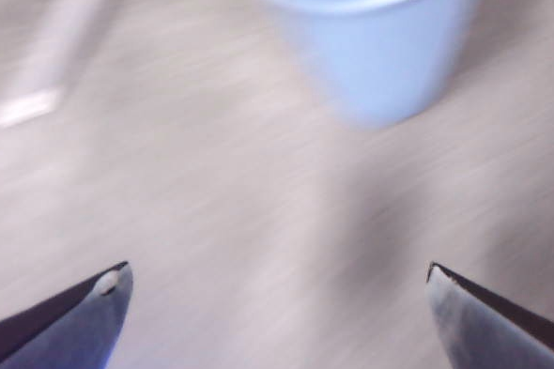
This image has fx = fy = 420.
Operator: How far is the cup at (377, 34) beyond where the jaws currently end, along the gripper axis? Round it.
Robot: Approximately 5 centimeters.
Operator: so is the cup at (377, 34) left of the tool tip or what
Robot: No.
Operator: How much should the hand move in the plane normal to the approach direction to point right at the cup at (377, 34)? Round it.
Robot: Right: 4 centimeters, then up: 7 centimeters.
